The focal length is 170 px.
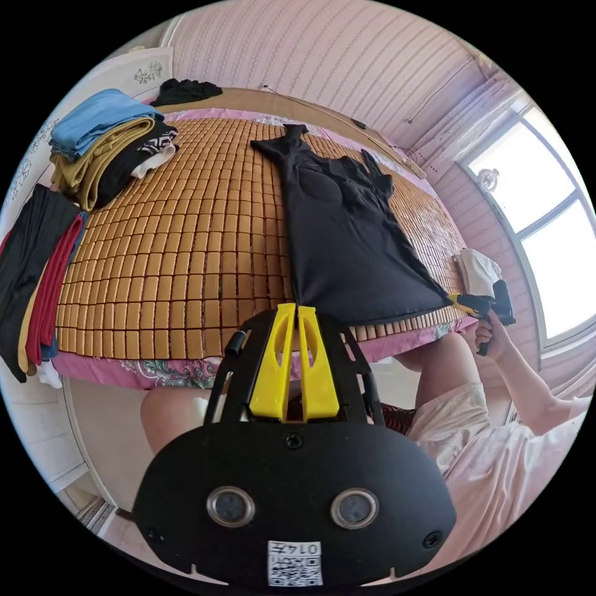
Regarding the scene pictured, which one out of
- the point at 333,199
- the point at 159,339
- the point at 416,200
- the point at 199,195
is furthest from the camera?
the point at 416,200

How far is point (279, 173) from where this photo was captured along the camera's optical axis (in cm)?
38.5

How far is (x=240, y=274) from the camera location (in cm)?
27.8

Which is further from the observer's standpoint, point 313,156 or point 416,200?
point 416,200

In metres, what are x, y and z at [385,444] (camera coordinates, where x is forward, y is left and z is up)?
(0.043, -0.029, -0.048)

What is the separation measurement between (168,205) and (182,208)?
0.032 metres

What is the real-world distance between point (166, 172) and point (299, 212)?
0.341m

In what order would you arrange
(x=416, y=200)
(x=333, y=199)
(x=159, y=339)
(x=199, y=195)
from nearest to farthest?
(x=159, y=339), (x=199, y=195), (x=333, y=199), (x=416, y=200)

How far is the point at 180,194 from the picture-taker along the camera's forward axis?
27.2 centimetres

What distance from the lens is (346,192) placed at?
0.440 m

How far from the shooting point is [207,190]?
29.6 centimetres

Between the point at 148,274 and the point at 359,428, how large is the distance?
0.326 m

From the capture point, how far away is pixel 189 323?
0.227 metres

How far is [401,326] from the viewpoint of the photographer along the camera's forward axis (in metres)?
0.392

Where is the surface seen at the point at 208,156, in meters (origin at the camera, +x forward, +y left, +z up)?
(0.326, 0.244, 0.387)

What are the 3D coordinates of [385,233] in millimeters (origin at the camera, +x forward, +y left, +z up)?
(441, -239, 197)

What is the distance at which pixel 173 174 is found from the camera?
0.272 meters

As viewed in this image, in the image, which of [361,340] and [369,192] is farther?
[369,192]

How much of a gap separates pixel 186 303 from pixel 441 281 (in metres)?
0.844

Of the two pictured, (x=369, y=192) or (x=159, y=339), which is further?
(x=369, y=192)

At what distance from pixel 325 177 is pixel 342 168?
186mm

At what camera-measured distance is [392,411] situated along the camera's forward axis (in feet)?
1.297

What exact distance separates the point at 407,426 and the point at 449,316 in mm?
468
